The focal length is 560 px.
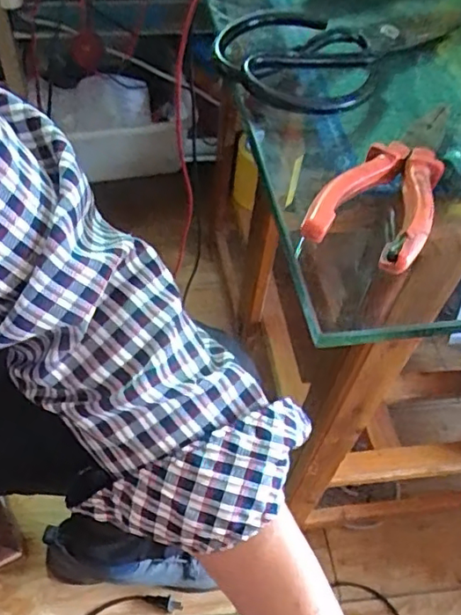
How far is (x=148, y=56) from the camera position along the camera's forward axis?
83.5cm

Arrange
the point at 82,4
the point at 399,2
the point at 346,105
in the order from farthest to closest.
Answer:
the point at 82,4
the point at 399,2
the point at 346,105

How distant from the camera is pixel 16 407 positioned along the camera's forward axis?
0.415 metres

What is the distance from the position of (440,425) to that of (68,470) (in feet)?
2.350

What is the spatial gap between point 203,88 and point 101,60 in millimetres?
152

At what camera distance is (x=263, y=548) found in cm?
29.7

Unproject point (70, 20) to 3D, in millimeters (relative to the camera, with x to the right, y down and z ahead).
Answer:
(-205, -363, 731)

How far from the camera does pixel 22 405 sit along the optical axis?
41.5 cm

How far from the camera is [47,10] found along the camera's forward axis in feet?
2.352

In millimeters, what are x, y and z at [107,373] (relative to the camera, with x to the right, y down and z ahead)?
(-68, 37, 305)

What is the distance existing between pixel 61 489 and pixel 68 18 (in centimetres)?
59.5

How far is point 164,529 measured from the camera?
0.308 metres

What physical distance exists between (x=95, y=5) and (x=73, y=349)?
1.958 ft

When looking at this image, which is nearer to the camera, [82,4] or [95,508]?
[95,508]

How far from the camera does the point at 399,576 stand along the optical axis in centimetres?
79.8

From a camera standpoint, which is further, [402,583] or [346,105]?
[402,583]

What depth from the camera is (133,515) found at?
314 mm

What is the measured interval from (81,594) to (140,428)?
56.2cm

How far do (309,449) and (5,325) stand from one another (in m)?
0.370

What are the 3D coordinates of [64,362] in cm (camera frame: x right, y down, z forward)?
(-9.4, 3.2, 31.1)

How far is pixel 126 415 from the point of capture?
308 millimetres

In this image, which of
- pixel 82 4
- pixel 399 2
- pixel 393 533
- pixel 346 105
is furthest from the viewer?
pixel 393 533

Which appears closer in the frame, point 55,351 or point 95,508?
point 55,351
